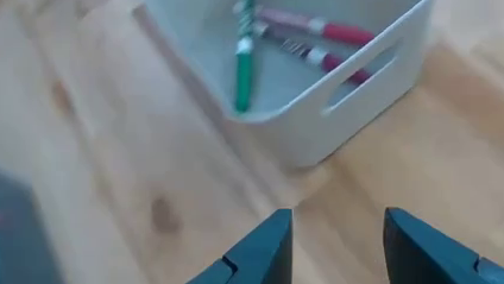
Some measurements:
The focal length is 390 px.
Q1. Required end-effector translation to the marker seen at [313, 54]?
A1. left: 5 millimeters, then up: 27 millimeters, then forward: 200 millimeters

